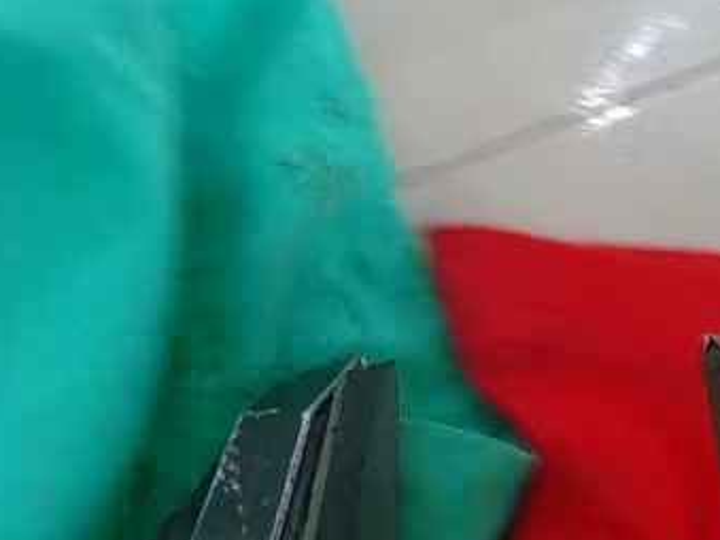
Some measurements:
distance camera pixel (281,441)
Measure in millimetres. 70
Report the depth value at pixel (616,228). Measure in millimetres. 133
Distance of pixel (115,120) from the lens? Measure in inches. 3.3
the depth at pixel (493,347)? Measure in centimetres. 10.9
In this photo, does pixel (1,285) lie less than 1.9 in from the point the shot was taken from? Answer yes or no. No
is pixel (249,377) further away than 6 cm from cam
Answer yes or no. Yes
